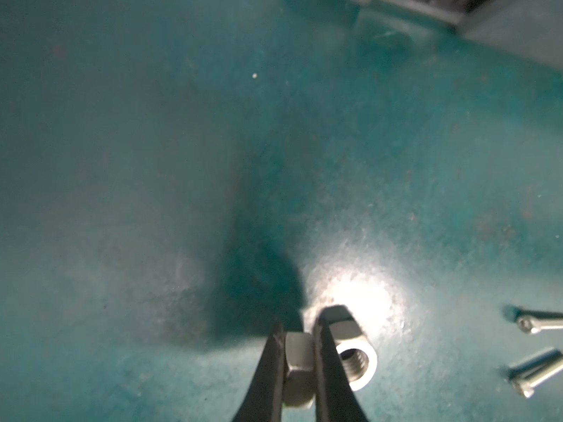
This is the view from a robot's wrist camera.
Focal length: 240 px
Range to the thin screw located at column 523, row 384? Roughly 0.124 m.
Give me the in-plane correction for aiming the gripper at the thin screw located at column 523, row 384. 0.120 m right, then 0.047 m down.
